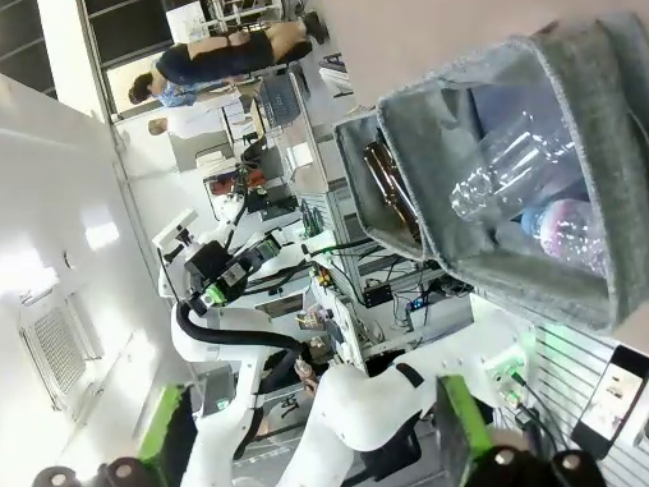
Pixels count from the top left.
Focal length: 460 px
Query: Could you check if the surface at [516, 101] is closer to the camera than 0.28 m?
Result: no
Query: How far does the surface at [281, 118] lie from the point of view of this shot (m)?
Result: ~2.271 m
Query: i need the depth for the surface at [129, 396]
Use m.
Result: ~3.313 m
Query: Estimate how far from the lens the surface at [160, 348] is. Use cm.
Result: ~451.7 cm
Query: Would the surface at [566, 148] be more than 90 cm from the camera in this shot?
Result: no
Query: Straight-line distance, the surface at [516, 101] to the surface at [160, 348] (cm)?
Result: ~468.6 cm
